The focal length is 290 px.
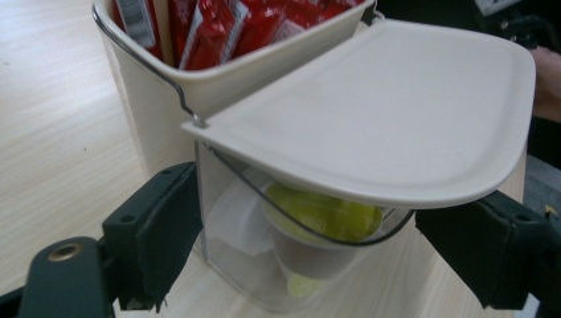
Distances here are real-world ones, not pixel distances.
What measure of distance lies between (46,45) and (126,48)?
28.7cm

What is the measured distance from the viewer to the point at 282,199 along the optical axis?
0.427 ft

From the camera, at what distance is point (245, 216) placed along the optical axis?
0.144 metres

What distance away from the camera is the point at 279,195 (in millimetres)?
132

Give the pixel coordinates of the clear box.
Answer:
[291,265]

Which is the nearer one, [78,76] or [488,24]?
[78,76]

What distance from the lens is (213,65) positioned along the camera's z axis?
4.17 inches

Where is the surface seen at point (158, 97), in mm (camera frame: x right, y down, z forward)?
(-45, -23, 105)

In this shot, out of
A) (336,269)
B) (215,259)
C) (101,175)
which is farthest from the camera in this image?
(101,175)

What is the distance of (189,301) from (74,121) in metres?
0.182

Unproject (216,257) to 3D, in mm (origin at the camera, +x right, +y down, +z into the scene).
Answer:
(-40, 61, 179)

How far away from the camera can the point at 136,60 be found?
0.317ft

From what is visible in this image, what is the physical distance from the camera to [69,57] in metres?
0.292

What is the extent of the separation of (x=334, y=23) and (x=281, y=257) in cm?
11.2

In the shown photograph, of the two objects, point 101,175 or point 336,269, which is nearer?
point 336,269

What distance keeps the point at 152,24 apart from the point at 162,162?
63 millimetres

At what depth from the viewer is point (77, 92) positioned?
0.866 feet

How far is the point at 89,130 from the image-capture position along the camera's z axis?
238mm
